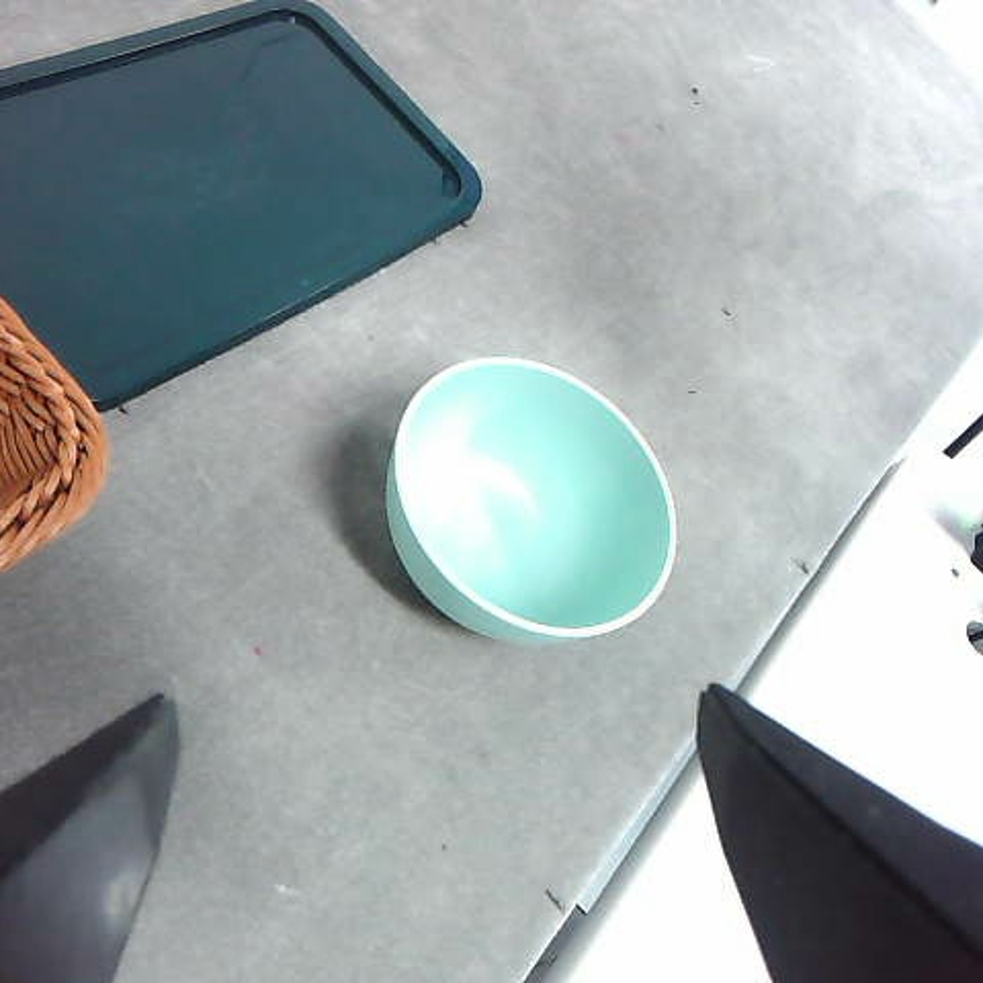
### Would the hand remain short of the bowl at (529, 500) following a 0.69 m forward move along its axis?
no

### the dark green tray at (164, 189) relative to the jaws, all three axes please
left by 0.126 m / up by 0.052 m / forward by 0.339 m

### Camera view: the bowl left or right of the gripper?
right

